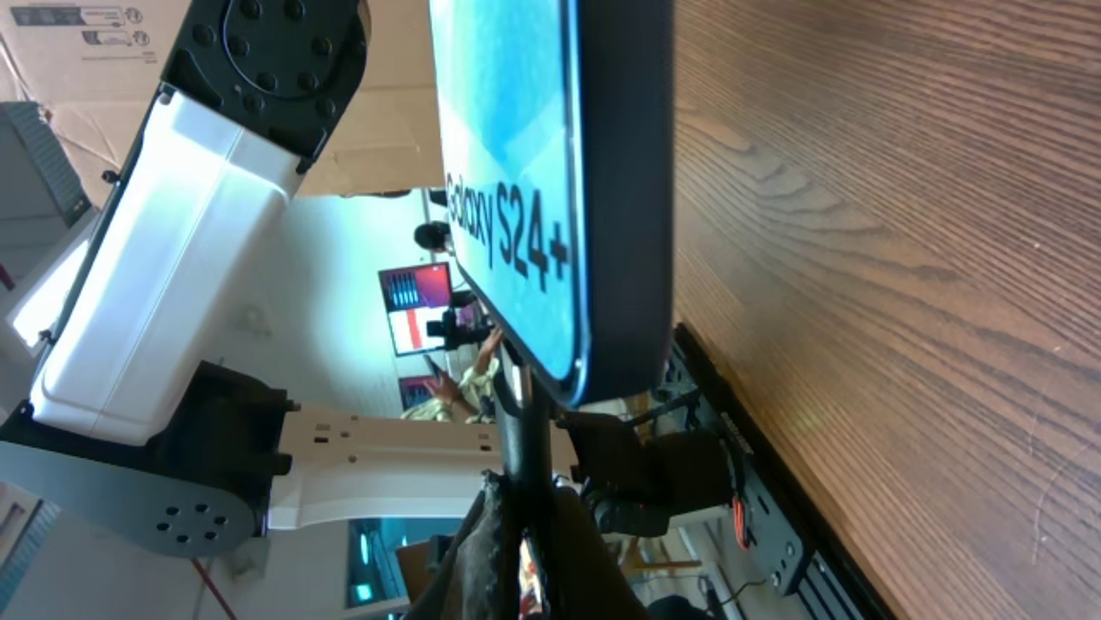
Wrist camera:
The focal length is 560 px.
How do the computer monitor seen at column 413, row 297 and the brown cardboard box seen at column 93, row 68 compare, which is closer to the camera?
brown cardboard box
